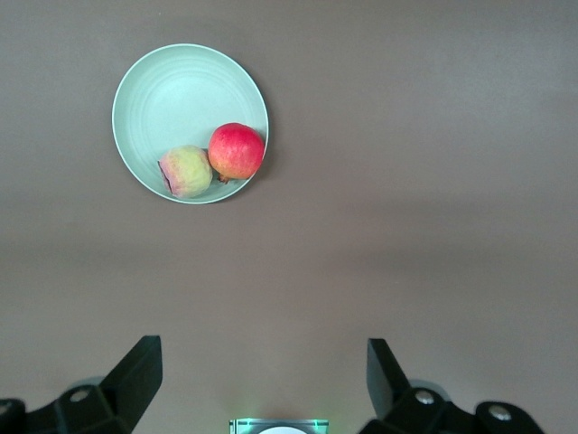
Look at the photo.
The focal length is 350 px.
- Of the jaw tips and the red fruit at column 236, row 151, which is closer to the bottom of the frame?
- The jaw tips are closer to the bottom edge than the red fruit at column 236, row 151.
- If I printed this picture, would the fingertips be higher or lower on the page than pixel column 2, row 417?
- The fingertips are higher in the picture.
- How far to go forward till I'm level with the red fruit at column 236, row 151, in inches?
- That'd be 13 in.
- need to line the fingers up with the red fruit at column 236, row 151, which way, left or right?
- left
